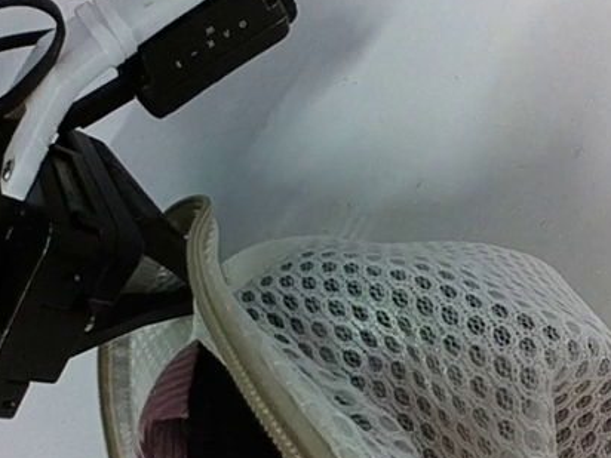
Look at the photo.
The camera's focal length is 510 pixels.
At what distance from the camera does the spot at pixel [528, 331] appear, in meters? 0.106
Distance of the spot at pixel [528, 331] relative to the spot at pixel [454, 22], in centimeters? 14.8
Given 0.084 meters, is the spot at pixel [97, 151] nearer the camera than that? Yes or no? No.
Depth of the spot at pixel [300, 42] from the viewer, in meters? 0.224
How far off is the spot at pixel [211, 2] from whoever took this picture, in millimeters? 123
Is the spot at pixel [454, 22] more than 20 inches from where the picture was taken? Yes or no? No.
